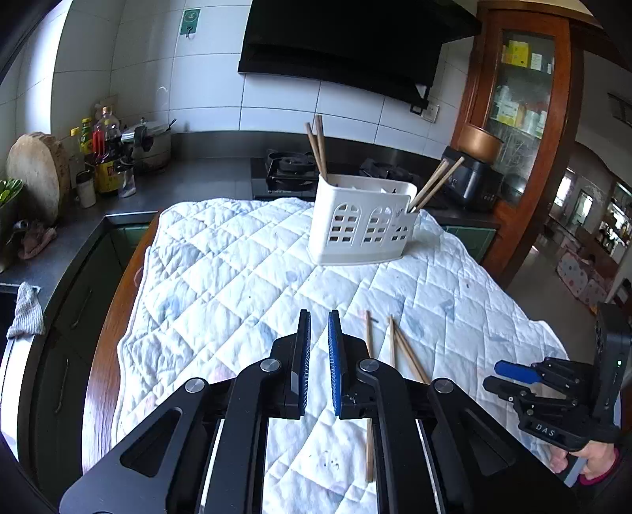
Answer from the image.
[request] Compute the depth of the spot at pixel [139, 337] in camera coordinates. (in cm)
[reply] 23.2
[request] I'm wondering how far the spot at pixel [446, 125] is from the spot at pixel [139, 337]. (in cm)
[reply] 156.5
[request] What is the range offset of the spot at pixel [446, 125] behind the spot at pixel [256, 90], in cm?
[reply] 29.4
